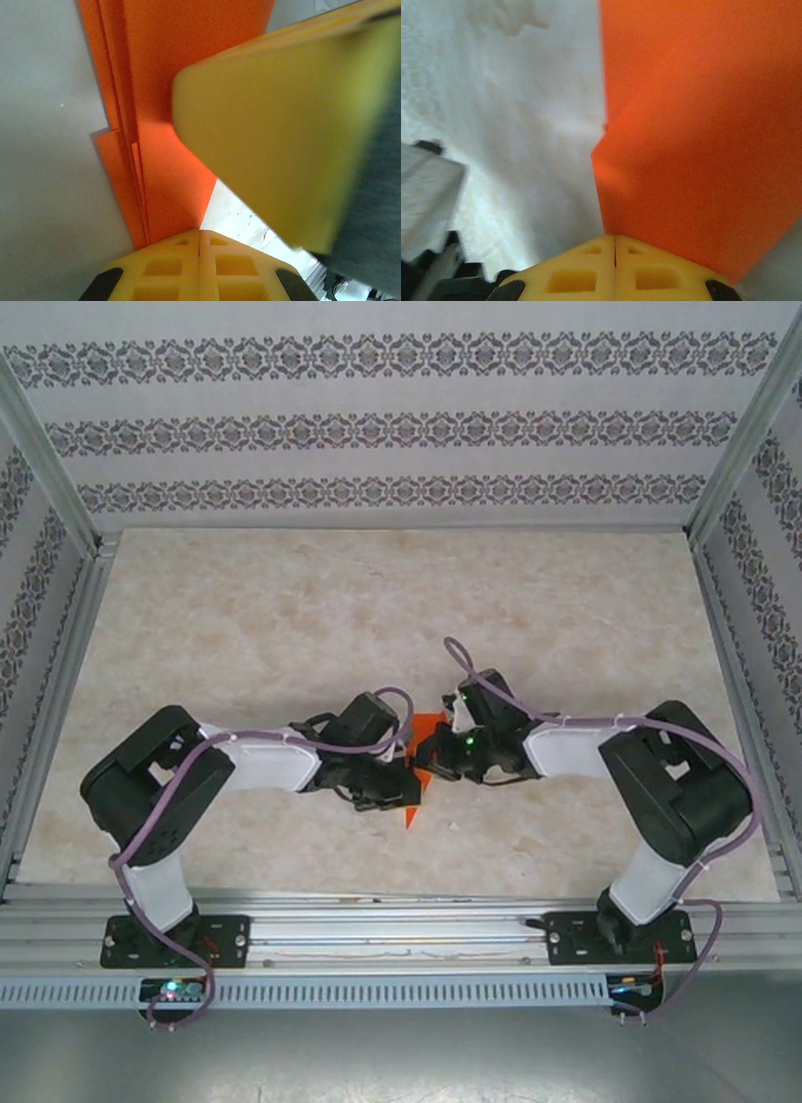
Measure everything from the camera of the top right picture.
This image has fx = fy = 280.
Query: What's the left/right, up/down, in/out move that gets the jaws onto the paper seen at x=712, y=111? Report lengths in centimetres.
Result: Right: 2.0 cm, up: 5.3 cm and back: 1.3 cm
